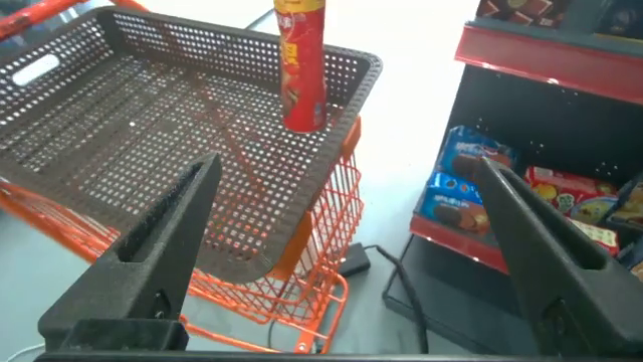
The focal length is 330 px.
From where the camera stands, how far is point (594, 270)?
7.8 centimetres

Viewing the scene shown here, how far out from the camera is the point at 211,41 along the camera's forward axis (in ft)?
1.549

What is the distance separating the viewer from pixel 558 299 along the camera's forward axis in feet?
0.266

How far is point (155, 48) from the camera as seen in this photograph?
51.1 cm

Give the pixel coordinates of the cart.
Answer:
[151, 121]

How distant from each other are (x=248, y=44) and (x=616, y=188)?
2.082ft

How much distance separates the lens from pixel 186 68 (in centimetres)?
51.0

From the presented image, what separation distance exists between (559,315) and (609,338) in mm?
14

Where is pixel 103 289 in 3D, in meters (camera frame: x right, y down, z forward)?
(-0.048, 0.023, 0.072)

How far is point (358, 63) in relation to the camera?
1.274ft

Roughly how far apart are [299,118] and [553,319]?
0.348 metres

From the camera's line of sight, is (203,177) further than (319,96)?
No

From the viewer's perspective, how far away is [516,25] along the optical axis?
1.077 feet

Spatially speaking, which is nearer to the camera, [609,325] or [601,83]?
[609,325]

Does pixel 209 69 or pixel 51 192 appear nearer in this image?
pixel 51 192

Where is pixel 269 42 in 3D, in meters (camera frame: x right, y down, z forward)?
(-0.071, -0.192, 0.443)

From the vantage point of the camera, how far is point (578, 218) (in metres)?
0.563

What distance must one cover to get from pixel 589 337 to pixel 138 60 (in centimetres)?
61.9
